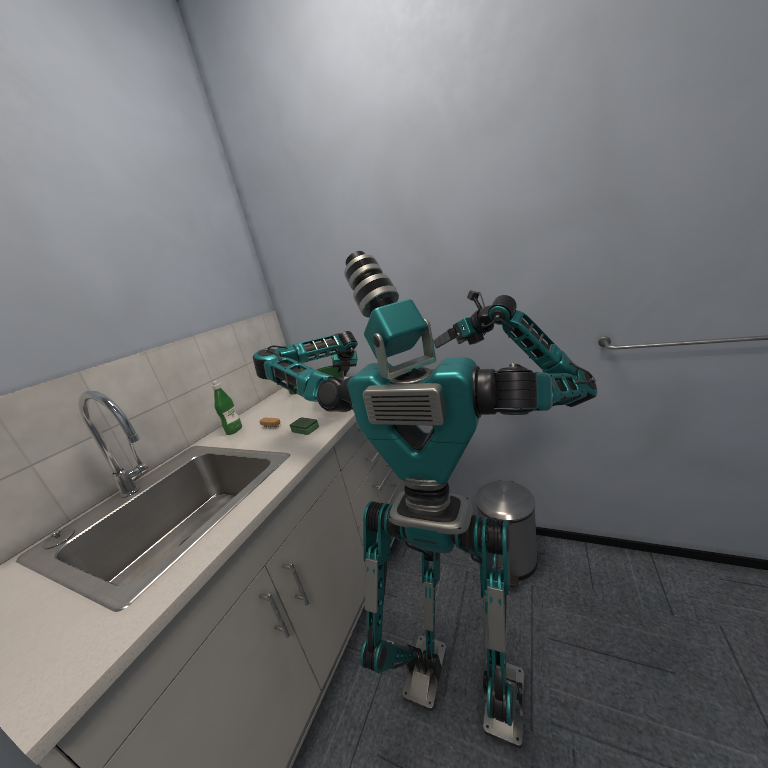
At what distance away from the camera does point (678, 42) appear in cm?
86.2

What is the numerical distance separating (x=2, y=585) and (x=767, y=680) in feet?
7.088

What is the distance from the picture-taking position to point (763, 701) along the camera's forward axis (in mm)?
969

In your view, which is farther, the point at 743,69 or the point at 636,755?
the point at 636,755

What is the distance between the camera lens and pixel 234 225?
1.530 metres

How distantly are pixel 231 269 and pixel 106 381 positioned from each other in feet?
2.368

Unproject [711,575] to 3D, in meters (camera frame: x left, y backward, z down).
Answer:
(-1.333, -1.316, 0.780)

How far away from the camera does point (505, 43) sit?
99.1cm

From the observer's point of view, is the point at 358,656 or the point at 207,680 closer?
the point at 207,680

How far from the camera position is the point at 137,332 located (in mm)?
1144

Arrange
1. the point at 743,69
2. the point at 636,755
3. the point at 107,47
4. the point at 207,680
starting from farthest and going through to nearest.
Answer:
the point at 107,47 > the point at 636,755 > the point at 743,69 > the point at 207,680

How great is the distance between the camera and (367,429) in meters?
0.812

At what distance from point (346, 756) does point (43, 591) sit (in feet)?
3.360

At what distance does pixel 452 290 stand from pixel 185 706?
56.70 inches

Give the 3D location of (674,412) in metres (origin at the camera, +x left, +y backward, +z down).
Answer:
(-1.086, -1.208, 0.107)

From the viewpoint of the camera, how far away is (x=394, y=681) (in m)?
1.198

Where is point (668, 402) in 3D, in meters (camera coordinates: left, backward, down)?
(-1.059, -1.203, 0.069)

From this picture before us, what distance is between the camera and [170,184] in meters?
1.265

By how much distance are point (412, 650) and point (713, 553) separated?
4.305 feet

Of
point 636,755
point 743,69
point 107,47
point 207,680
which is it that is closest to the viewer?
point 207,680

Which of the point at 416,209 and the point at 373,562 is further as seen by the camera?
the point at 416,209

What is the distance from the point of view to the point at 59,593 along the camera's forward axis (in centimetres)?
70.6

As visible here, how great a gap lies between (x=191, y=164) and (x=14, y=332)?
928 mm
